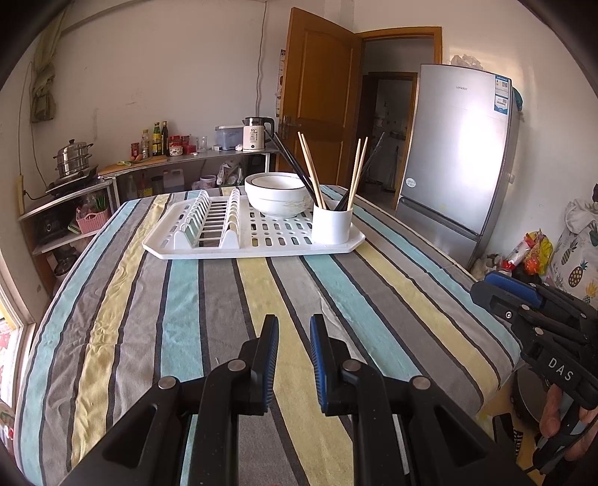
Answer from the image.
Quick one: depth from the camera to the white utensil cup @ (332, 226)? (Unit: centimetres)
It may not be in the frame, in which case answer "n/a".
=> 38.5 centimeters.
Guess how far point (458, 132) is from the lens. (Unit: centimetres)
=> 73.5 centimeters.
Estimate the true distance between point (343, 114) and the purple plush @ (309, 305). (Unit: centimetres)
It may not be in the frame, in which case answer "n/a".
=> n/a
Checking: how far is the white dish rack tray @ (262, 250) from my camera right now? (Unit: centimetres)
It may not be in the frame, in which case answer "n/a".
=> 36.4 centimeters.
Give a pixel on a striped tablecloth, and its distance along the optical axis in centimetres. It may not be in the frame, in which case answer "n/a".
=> (224, 317), 25.2 centimeters
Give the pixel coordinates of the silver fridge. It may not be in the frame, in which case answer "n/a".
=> (460, 145)
